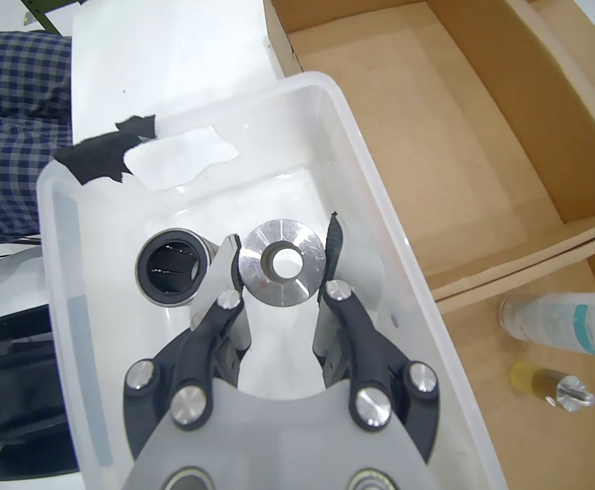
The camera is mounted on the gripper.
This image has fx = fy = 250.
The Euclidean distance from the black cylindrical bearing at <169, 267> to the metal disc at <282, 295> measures 116 mm.
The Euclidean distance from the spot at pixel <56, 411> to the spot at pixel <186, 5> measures 759 mm.
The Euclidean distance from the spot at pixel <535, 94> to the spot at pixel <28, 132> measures 634 mm.
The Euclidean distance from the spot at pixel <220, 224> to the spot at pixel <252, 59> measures 195 mm.
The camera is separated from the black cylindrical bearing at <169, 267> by 180 mm.
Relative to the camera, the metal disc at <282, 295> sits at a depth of 107 mm.
